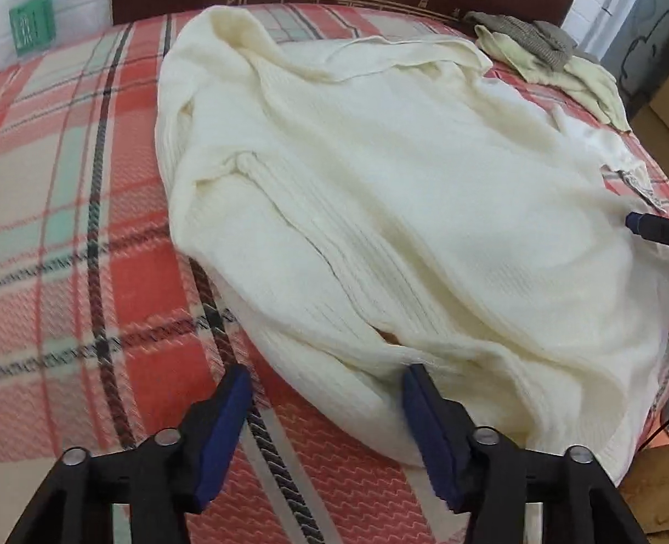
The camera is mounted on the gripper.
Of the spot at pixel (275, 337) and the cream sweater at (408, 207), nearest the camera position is the spot at pixel (275, 337).
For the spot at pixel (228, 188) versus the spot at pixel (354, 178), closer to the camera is the spot at pixel (228, 188).
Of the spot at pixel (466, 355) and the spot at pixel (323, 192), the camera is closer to the spot at pixel (466, 355).
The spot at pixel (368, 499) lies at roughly four inches from the camera.
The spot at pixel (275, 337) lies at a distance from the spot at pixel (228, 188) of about three inches.
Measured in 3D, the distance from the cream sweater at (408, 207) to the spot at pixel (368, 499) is five inches.
